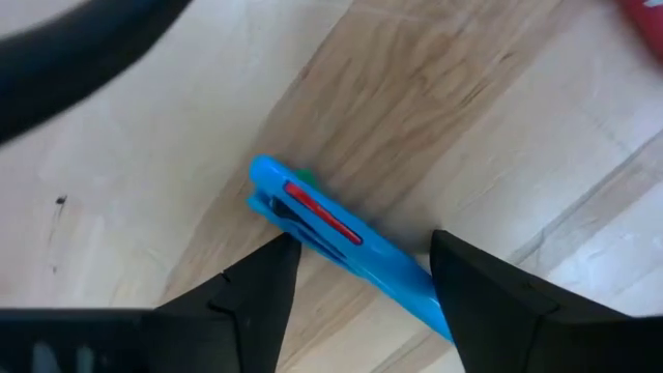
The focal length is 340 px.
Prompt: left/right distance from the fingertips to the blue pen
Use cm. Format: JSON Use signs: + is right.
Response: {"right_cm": -0.8}

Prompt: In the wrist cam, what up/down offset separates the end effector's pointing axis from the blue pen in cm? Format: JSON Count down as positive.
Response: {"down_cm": -0.8}

